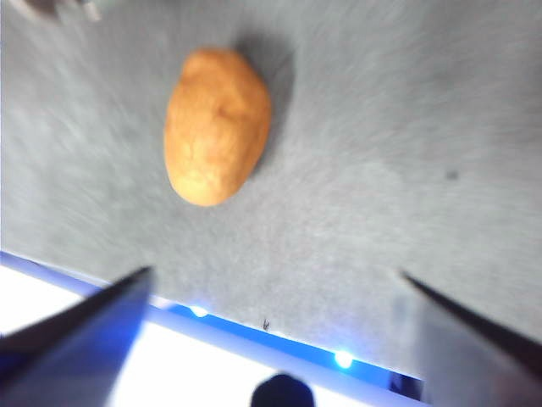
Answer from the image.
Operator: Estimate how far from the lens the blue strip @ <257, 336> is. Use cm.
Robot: roughly 28.9cm
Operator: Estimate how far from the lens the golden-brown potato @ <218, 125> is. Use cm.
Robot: roughly 21.2cm
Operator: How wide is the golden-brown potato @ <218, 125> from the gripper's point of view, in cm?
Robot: roughly 6.2cm
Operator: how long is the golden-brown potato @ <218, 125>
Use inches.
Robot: roughly 3.7in
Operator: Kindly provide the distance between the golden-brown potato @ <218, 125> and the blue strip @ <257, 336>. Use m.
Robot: roughly 0.164m
